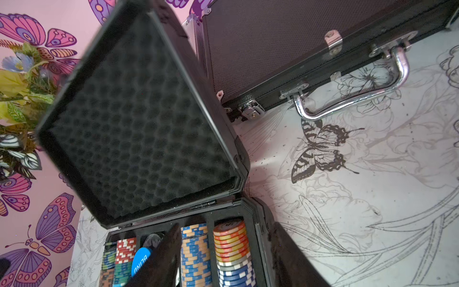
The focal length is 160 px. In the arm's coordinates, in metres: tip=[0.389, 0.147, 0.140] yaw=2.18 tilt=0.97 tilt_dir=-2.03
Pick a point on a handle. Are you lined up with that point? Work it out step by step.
Handle: pixel (397, 52)
Where the gripper would land if lowered vertically: (287, 218)
Error right in the picture: about 0.127 m
Error up in the picture: about 0.143 m
Picture right, in the arm's axes = (cos(yaw), sin(yaw)) = (cos(2.18), sin(2.18)) = (-0.572, 0.820)
Picture up, in the arm's axes = (-sin(yaw), cos(yaw)) = (-0.820, -0.572)
Move = error right * picture right + error up * picture up = 0.127 * (-0.572, 0.820) + 0.143 * (-0.820, -0.572) = (-0.190, 0.022) m
New position = tip + move = (0.389, 0.147) + (-0.190, 0.022) = (0.199, 0.169) m
Distance to move = sqrt((-0.190)^2 + 0.022^2) = 0.191 m
Lined up (within 0.02 m)? 0.191 >= 0.02, so no
